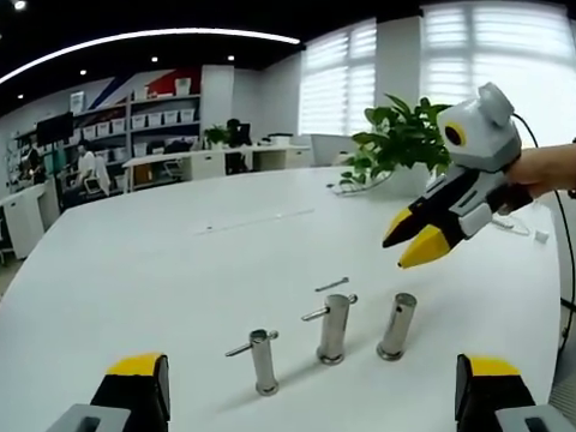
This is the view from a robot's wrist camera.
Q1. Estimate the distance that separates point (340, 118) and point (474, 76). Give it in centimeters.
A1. 210.8 centimeters

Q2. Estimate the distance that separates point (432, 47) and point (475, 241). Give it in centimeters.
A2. 273.1 centimeters

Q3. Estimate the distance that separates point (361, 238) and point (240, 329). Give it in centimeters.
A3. 30.0 centimeters

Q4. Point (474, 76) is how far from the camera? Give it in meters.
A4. 1.698 meters

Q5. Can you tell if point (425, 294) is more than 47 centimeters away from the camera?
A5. no

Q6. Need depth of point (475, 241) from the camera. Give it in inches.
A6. 18.0 inches

